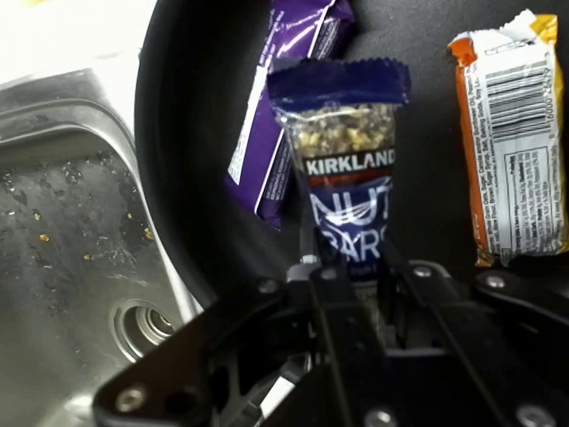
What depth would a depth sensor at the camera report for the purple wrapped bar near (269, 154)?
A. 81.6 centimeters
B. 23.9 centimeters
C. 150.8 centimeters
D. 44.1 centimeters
B.
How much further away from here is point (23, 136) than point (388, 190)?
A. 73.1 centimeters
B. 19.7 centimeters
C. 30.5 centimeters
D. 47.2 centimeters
B.
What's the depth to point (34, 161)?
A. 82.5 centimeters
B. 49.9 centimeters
B.
